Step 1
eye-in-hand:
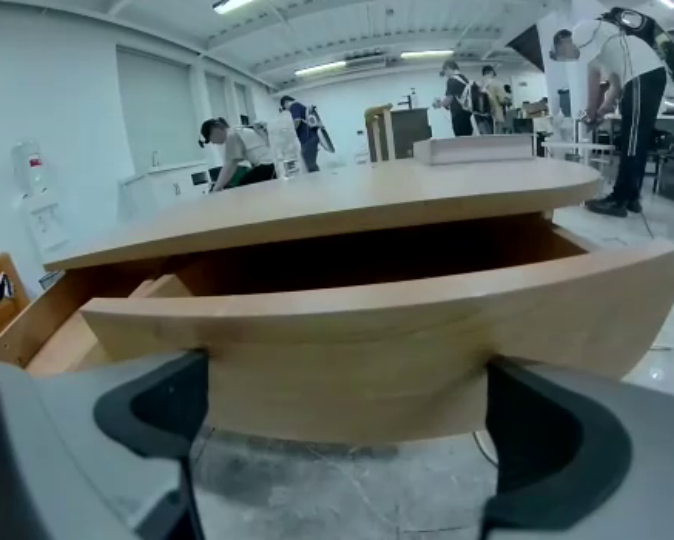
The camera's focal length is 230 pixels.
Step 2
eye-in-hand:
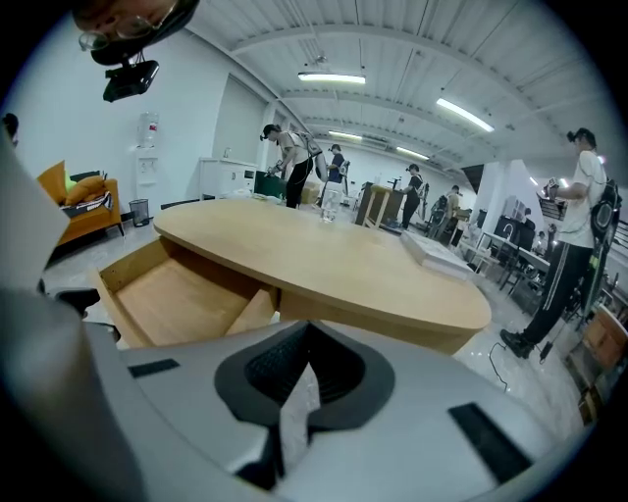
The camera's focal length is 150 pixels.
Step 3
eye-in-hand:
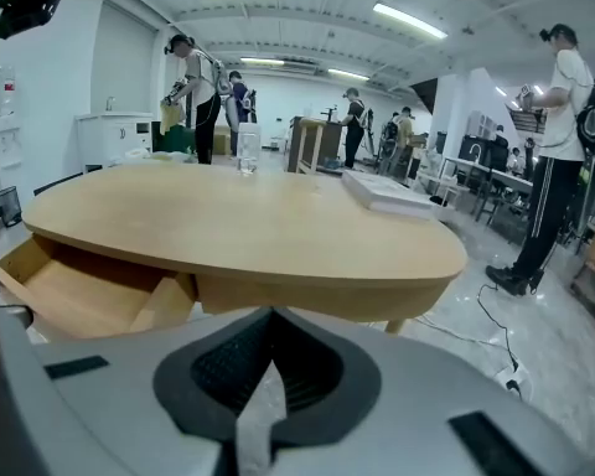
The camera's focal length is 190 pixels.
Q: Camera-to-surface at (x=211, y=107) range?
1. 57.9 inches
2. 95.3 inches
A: 1. 57.9 inches
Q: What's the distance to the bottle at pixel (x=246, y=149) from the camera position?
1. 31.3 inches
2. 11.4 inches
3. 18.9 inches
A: 3. 18.9 inches
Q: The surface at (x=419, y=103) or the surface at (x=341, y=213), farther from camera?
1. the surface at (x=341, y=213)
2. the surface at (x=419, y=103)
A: 2. the surface at (x=419, y=103)
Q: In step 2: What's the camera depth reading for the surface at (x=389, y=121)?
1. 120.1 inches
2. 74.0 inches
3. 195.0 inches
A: 1. 120.1 inches
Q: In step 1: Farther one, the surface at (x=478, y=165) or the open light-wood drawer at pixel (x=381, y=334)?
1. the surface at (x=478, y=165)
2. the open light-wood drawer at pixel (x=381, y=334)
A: 1. the surface at (x=478, y=165)
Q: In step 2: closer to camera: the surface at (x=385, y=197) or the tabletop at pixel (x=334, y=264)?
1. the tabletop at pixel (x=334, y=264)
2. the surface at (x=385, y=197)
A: 1. the tabletop at pixel (x=334, y=264)
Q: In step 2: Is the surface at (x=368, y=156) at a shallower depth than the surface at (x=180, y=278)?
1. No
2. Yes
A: 1. No
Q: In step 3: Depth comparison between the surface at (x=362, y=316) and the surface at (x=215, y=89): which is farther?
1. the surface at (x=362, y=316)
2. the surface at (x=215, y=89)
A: 2. the surface at (x=215, y=89)
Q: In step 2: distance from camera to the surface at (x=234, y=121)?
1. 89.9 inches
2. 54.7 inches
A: 1. 89.9 inches
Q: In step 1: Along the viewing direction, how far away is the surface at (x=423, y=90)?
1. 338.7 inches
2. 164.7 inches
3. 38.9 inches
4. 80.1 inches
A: 2. 164.7 inches
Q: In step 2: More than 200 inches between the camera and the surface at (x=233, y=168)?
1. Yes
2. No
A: 2. No
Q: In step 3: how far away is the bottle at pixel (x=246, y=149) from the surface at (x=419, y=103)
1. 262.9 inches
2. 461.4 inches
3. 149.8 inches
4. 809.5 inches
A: 1. 262.9 inches
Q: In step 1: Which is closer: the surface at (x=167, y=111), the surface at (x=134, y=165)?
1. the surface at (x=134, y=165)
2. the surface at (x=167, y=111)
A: 1. the surface at (x=134, y=165)
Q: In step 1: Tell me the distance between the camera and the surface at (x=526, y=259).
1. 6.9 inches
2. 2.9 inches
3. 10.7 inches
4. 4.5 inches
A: 1. 6.9 inches
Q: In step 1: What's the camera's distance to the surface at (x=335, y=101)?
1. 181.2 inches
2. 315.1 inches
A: 1. 181.2 inches
